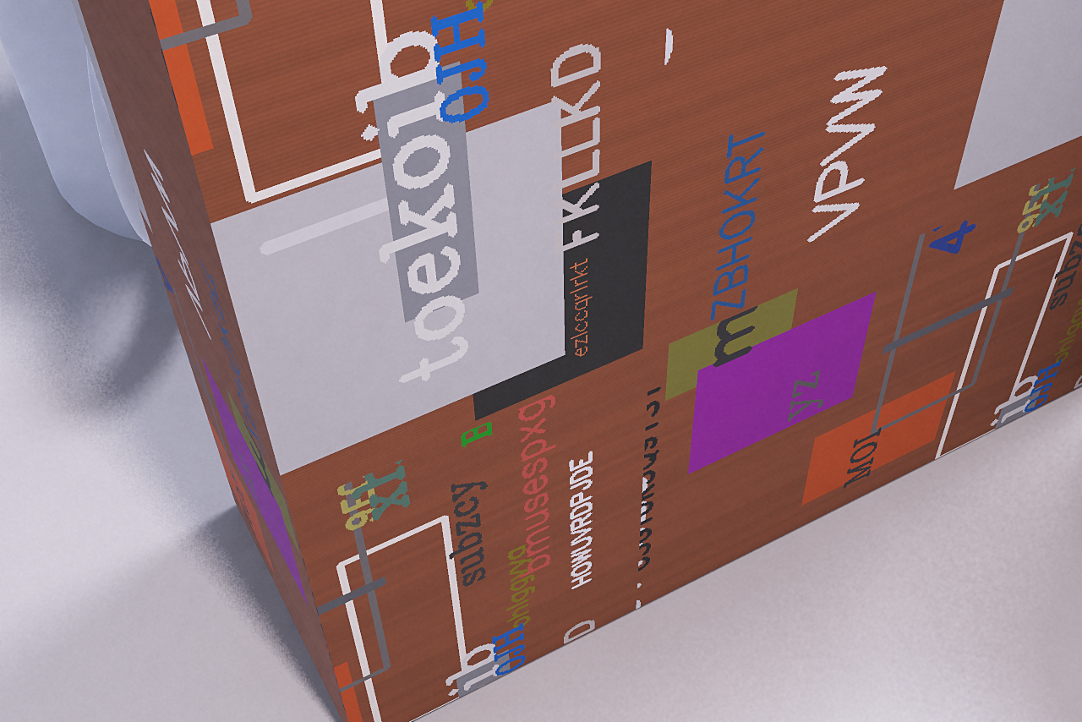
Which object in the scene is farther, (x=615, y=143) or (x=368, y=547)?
(x=368, y=547)

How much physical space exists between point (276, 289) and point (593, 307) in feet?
0.14

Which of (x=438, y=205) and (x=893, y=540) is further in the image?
(x=893, y=540)

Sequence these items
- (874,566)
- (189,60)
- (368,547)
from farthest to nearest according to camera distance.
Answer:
(874,566) → (368,547) → (189,60)

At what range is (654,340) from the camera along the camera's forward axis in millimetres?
174

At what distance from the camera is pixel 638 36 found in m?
0.14

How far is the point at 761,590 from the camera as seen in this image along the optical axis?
225mm

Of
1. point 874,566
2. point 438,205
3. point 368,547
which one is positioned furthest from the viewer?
point 874,566

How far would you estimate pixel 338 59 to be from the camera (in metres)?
0.12

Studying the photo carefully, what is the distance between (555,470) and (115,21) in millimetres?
83

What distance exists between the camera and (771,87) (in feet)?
0.50

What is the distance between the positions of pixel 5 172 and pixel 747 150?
0.678ft

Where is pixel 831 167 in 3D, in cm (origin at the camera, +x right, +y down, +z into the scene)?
(3.7, -2.4, 16.8)

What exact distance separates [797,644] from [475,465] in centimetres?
7.5

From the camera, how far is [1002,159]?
187mm

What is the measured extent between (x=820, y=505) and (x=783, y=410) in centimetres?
3.5

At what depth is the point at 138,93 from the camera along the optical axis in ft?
0.45

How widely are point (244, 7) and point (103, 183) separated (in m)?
0.18

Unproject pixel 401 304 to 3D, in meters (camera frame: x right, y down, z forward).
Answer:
(-0.015, -0.006, 0.146)

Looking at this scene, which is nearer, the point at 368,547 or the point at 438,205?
the point at 438,205

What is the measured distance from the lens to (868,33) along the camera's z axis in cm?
15.5

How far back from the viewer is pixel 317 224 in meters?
0.13

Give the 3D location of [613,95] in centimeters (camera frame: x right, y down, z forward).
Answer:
(0.8, -2.8, 14.1)
